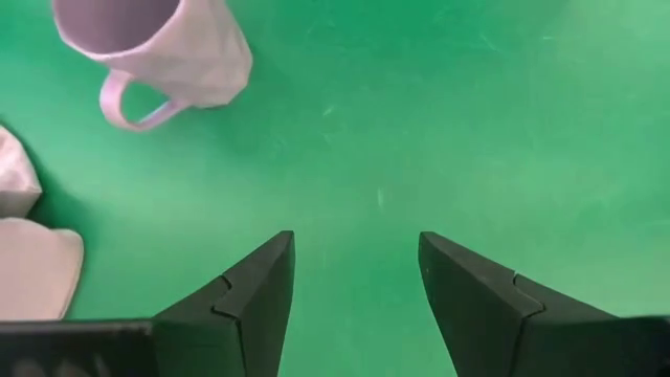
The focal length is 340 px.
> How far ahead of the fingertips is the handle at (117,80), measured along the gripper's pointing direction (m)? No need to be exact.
~0.11 m
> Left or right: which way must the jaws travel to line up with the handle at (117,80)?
left
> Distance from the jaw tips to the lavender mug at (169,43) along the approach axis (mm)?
~100 mm
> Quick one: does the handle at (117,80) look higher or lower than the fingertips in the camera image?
higher
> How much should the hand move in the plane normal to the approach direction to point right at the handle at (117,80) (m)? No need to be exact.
0.14 m to the left, 0.05 m up
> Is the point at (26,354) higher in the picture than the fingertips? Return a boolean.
false
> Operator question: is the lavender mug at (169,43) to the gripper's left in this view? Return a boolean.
true
